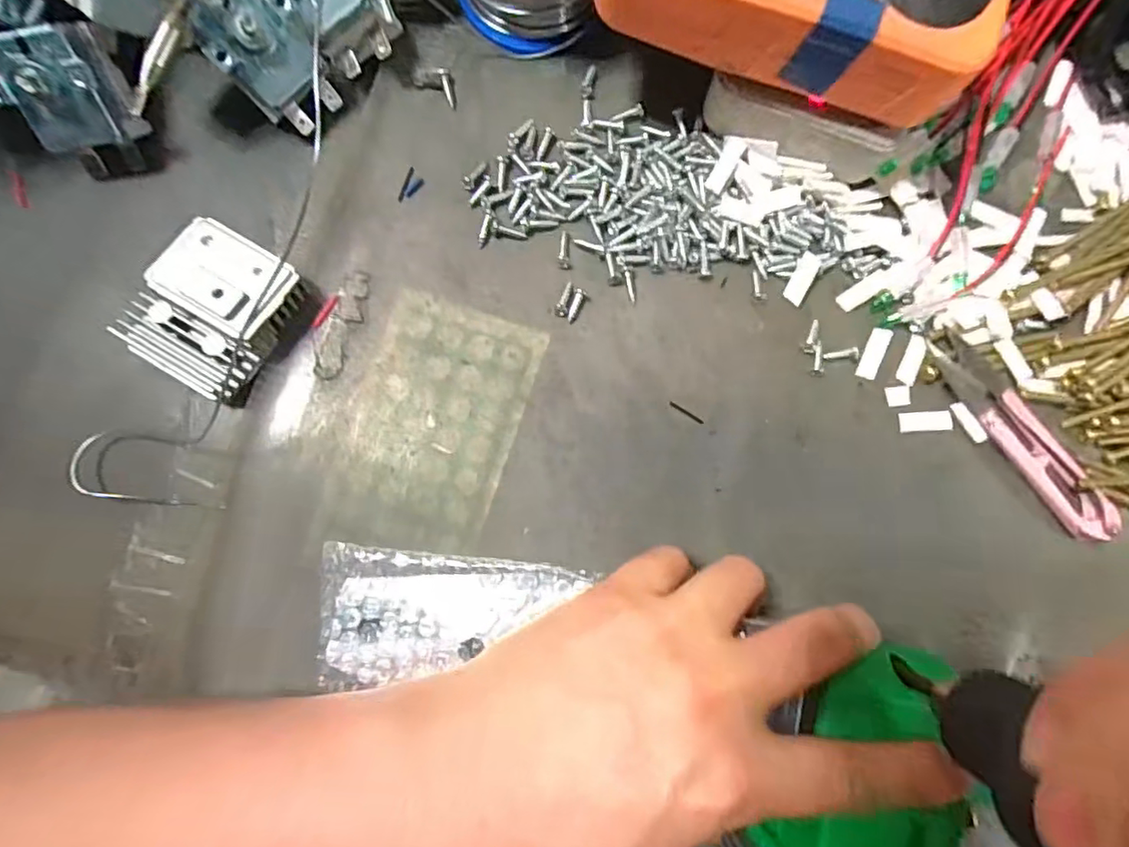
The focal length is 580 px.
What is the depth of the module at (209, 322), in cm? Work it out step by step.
Opposite edges: (259, 244), (170, 377)
Real span ≈ 5.9 cm
Span in the image = √((259 − 170)² + (377 − 244)²) = 160 px
Distance from the camera = focal length × real span ÷ span in the image = 580 × 5.9 ÷ 160 = 21.4 cm
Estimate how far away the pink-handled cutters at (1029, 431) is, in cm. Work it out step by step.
Opposite edges: (938, 338), (1110, 541)
Real span ≈ 10.7 cm
Span in the image = √((1110 − 938)² + (541 − 338)²) = 266 px
Distance from the camera = focal length × real span ÷ span in the image = 580 × 10.7 ÷ 266 = 23.3 cm
